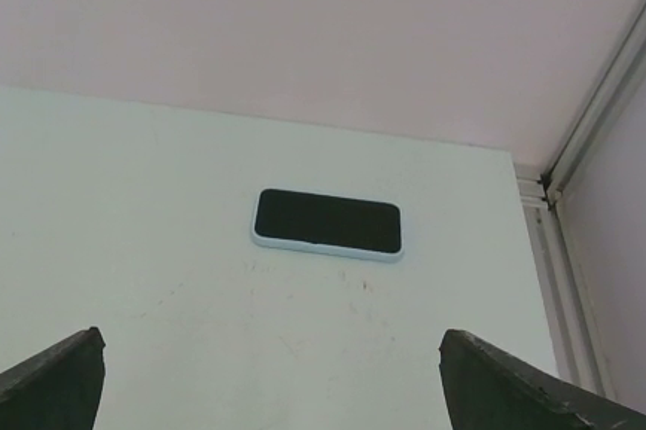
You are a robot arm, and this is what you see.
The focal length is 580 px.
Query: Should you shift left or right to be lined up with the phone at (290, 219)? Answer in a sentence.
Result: From the hand's current position, the phone at (290, 219) is to the right.
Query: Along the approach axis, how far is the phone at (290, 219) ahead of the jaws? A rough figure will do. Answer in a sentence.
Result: Ignoring sideways offset, the phone at (290, 219) is ahead of the fingertips along the tool axis by 33 centimetres.
